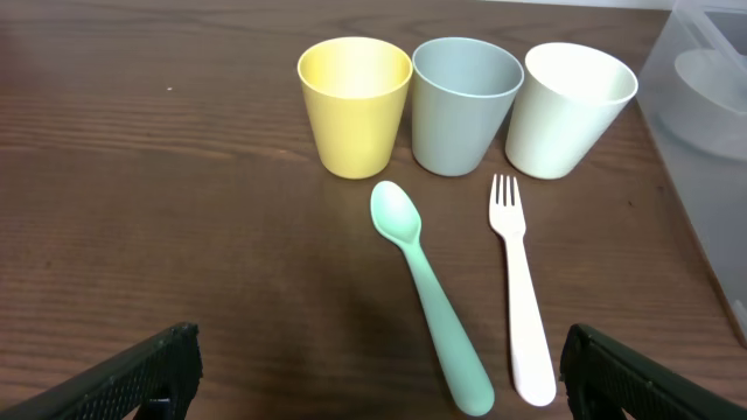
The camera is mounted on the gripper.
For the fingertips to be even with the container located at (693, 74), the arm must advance twenty-three centimetres.
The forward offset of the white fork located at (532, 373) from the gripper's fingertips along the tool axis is seven centimetres.
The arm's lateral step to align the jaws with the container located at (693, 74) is twenty-four centimetres right.
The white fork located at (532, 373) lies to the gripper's right.
